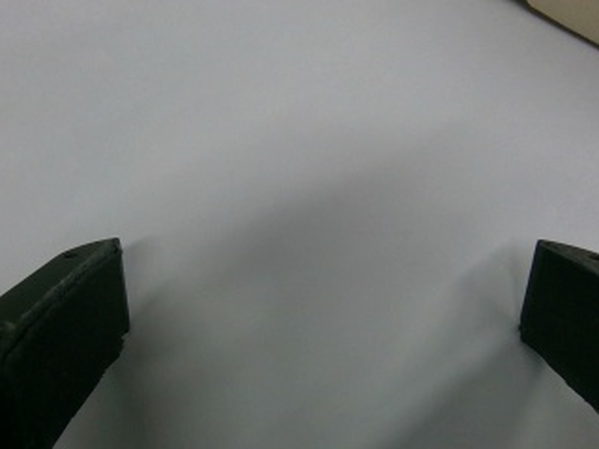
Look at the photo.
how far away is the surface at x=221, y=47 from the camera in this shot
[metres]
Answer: 0.146m
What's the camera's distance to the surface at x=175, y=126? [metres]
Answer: 0.133m
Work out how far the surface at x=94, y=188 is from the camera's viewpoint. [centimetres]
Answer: 12.5cm
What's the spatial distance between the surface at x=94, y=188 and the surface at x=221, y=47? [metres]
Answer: 0.067m
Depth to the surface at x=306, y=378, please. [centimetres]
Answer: 10.6cm
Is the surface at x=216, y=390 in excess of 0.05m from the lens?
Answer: yes
